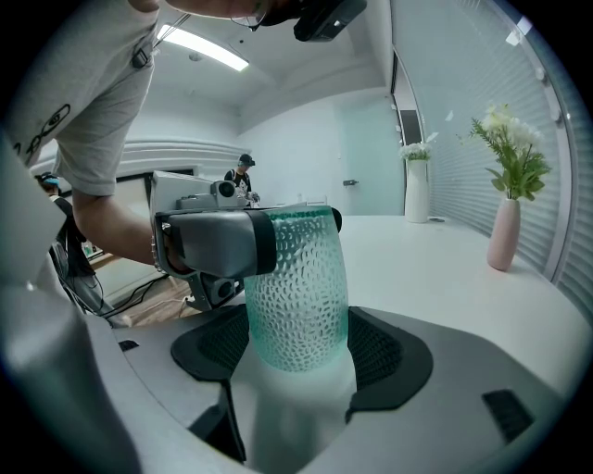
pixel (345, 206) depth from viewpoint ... 2.10 meters
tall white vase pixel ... (418, 190)
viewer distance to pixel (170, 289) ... 1.48 meters
